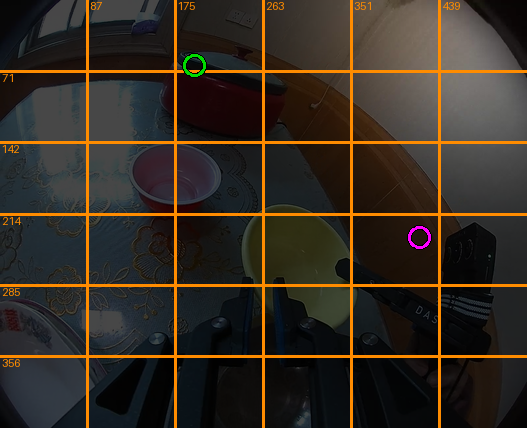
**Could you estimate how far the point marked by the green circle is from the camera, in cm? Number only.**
29.7

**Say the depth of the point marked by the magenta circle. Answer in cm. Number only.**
76.2

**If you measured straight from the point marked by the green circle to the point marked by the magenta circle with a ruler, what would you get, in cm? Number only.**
108.1

